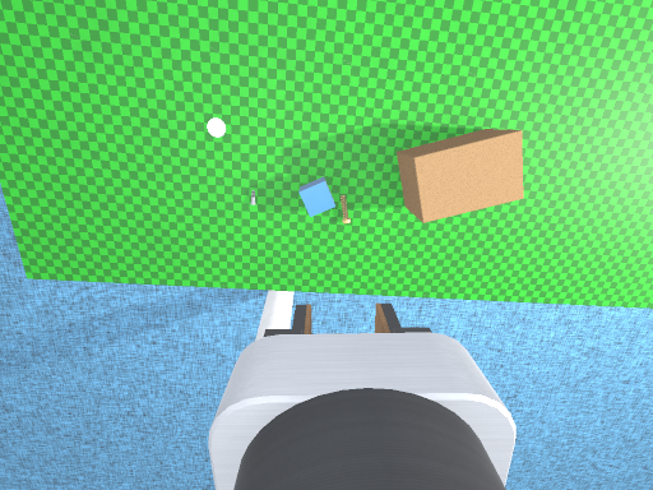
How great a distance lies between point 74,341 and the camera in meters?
1.311

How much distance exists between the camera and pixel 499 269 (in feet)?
1.758

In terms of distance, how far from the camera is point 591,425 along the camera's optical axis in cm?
160.9

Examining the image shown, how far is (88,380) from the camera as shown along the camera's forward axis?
1.385m

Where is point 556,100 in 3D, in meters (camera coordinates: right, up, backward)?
(0.320, 0.201, -0.445)

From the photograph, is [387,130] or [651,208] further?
[651,208]

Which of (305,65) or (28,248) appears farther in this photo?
(28,248)

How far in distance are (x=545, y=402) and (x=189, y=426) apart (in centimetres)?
170.0

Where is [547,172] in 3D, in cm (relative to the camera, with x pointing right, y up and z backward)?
(33.3, 10.8, -48.1)

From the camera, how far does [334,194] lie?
47.9cm

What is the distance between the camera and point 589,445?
1662mm

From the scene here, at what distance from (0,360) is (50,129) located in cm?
147.4

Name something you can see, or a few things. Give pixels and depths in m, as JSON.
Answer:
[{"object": "coin", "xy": [216, 126], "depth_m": 0.438}, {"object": "block", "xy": [316, 197], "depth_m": 0.441}, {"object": "box", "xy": [462, 174], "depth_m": 0.390}, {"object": "bolt", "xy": [344, 209], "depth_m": 0.479}]

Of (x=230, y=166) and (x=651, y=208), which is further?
(x=651, y=208)

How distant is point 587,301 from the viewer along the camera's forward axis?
566mm

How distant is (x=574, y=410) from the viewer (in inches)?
61.68

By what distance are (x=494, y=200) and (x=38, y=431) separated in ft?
6.846

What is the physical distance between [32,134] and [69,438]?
5.574ft
